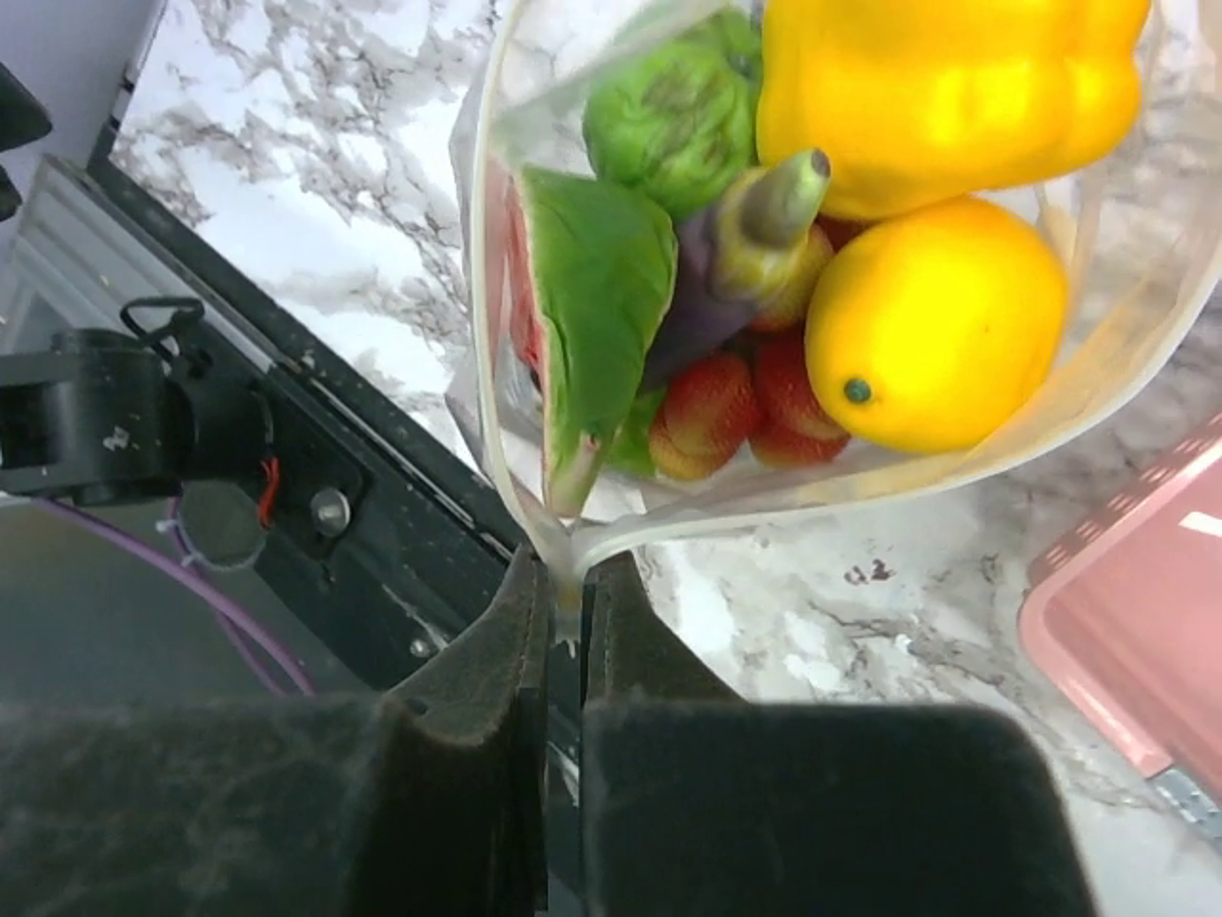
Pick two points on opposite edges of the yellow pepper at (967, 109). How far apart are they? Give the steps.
Physical span ≈ 8.5 cm
Opposite edges: (758, 109), (1137, 109)
Span in pixels = 1137 − 758 = 379 px
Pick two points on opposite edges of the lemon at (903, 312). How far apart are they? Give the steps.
Physical span ≈ 6.1 cm
Opposite edges: (816, 283), (1051, 362)
Span in pixels = √((1051 − 816)² + (362 − 283)²) = 248 px
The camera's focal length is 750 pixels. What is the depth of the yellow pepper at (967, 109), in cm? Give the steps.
Distance = focal length × physical span / span in pixels = 750 × 8.5 / 379 = 16.8 cm
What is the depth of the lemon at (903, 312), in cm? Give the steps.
Distance = focal length × physical span / span in pixels = 750 × 6.1 / 248 = 18.4 cm
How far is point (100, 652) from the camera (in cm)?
57.0
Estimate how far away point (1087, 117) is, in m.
0.154
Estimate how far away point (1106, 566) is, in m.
0.306
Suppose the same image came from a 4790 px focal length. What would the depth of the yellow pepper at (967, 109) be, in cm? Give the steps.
Distance = focal length × physical span / span in pixels = 4790 × 8.5 / 379 = 107.4 cm
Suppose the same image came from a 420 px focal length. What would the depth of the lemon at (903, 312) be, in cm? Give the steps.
Distance = focal length × physical span / span in pixels = 420 × 6.1 / 248 = 10.3 cm
